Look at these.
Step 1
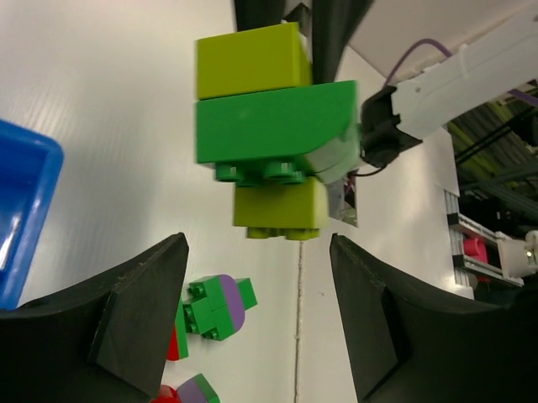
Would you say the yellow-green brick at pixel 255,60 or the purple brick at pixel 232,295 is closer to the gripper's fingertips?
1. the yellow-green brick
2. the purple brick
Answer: 1. the yellow-green brick
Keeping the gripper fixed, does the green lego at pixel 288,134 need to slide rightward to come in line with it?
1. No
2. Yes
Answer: 1. No
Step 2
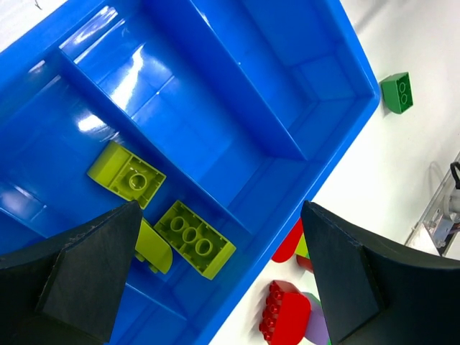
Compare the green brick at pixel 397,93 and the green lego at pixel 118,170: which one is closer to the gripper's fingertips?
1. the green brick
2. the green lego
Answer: 2. the green lego
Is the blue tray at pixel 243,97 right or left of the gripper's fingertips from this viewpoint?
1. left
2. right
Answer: 2. right
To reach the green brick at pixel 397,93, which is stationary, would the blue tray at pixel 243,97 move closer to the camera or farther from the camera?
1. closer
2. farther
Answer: 2. farther
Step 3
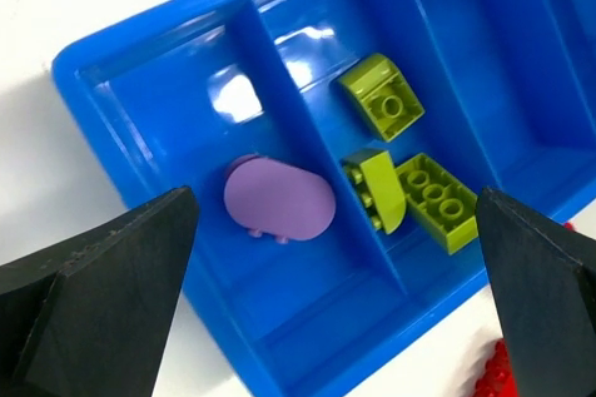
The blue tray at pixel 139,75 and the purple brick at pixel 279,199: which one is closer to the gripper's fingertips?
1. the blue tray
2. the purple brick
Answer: 2. the purple brick
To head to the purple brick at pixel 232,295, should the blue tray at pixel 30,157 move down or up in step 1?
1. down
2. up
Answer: 1. down
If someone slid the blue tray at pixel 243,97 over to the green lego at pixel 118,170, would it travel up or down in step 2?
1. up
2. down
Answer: 2. down
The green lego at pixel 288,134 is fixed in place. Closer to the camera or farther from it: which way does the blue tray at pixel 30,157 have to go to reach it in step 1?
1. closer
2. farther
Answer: 1. closer
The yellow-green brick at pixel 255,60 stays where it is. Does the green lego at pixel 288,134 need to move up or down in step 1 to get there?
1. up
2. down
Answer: 1. up
